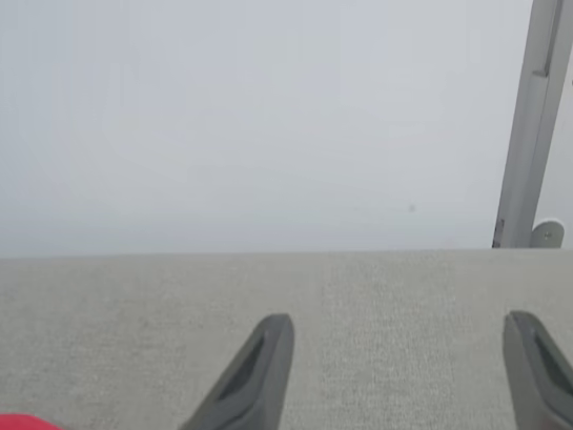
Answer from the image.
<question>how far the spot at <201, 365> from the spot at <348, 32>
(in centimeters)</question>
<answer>33.1 cm.</answer>
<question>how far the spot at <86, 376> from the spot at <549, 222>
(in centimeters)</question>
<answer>52.3 cm.</answer>
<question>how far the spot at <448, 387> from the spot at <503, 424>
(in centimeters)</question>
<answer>3.8 cm.</answer>
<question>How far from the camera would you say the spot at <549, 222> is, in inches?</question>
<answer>23.5 in.</answer>
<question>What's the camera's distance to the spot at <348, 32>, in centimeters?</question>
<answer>49.4 cm.</answer>
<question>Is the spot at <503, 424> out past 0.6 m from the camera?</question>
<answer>No.</answer>
